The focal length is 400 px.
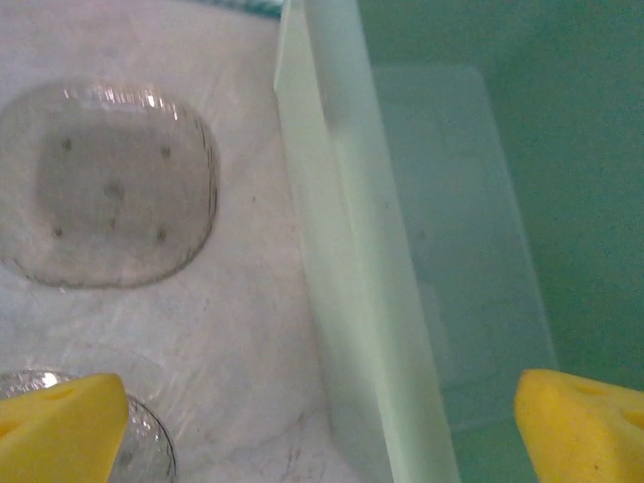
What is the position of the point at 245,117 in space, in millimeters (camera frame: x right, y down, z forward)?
(-56, -99, 311)

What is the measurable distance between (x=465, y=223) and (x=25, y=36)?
36.7 centimetres

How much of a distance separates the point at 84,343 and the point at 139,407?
0.178 ft

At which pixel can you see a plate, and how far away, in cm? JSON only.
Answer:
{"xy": [111, 186], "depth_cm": 27.6}

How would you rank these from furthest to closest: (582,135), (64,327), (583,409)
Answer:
1. (582,135)
2. (64,327)
3. (583,409)

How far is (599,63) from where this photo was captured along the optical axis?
0.266m

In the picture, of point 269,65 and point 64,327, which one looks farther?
point 269,65

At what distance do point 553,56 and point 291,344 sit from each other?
0.965 ft

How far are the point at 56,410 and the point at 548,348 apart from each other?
363mm

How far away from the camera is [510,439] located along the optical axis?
0.987ft

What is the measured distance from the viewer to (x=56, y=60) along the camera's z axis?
285 mm

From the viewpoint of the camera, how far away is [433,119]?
1.159 ft

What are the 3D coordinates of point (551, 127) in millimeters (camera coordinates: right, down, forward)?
(184, -90, 306)

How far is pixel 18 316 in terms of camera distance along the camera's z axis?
9.71 inches

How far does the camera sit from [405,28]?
0.316 metres

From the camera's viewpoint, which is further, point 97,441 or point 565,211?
point 565,211

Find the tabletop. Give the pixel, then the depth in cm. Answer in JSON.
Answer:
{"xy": [252, 332], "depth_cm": 27.9}

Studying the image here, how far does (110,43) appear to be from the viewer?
297mm

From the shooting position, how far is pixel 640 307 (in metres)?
0.250

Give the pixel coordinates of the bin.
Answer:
(337, 252)
